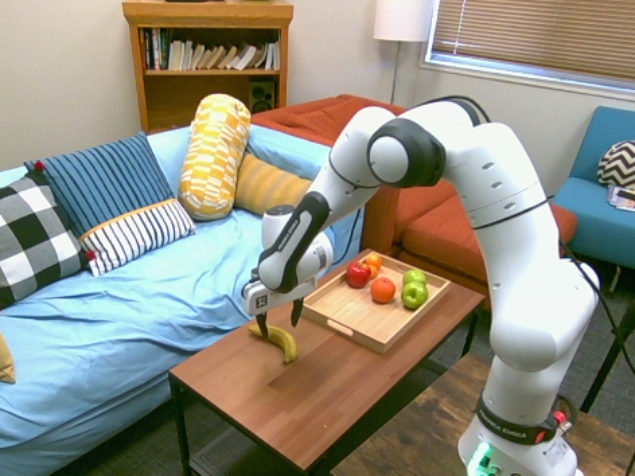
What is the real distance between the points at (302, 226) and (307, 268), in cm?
12.5
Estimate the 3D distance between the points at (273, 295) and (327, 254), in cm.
19.6
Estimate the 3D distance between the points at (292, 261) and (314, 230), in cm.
8.7
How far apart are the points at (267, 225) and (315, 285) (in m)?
0.24
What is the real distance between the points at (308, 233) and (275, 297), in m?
0.31
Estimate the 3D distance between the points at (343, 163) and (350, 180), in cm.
3.2
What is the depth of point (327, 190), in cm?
96.6
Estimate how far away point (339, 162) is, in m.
0.94
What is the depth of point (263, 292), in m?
1.25
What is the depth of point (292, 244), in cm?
103.6
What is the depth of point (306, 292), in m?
1.33
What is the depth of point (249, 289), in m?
1.25
